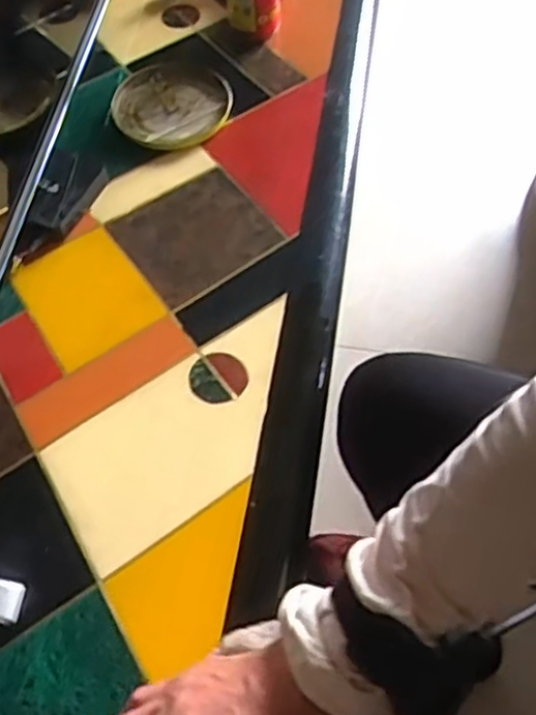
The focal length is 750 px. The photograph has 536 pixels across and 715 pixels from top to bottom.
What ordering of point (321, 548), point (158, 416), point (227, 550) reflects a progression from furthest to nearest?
point (321, 548) > point (158, 416) > point (227, 550)

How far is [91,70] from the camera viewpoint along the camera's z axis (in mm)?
901

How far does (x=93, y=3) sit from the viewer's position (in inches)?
37.77

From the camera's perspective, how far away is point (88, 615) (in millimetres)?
564

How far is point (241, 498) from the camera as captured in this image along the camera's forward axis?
60.9cm

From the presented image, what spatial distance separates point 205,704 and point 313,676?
0.07 metres

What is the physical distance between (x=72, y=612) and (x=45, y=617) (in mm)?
20

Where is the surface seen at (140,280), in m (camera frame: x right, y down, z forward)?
(-0.126, -0.075, 0.725)

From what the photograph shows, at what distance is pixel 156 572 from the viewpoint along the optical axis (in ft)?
1.91

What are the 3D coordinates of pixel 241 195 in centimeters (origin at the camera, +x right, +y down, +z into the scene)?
(-2.8, -17.2, 77.7)

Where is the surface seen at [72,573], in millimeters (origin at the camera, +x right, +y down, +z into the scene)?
(-147, 159, 582)

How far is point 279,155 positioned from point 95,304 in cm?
26.6

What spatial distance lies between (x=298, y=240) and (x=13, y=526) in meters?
0.37

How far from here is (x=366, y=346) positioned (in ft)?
3.93

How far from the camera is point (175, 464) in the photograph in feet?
2.05

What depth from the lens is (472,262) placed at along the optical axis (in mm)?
1253

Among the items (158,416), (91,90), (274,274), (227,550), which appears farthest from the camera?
(91,90)

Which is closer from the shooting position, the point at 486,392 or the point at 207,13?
the point at 486,392

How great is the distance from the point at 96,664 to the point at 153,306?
305mm

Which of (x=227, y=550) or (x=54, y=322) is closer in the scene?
(x=227, y=550)

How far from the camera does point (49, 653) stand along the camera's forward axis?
55.1 cm

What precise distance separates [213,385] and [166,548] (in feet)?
0.47
